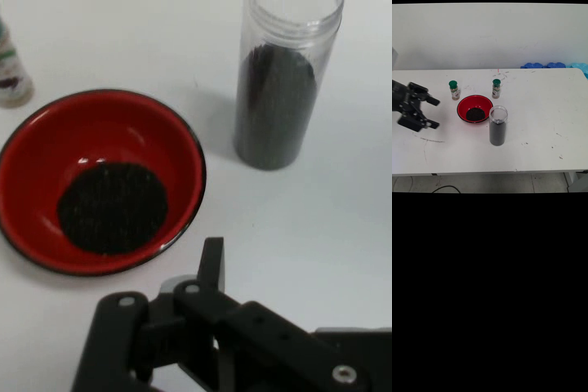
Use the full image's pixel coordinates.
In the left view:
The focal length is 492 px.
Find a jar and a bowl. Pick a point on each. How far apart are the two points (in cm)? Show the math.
Jar: at (272, 106), depth ≈ 36.0 cm
Bowl: at (40, 147), depth ≈ 39.3 cm
Difference in the image plane ≈ 18.4 cm
Depth difference = 39.3 − 36.0 = 3.3 cm
Distance = √(difference in the image plane² + depth difference²) = √(18.4² + 3.3²) = 18.7 cm
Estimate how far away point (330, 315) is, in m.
0.392
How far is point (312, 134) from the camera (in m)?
0.467
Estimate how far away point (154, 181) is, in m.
0.423
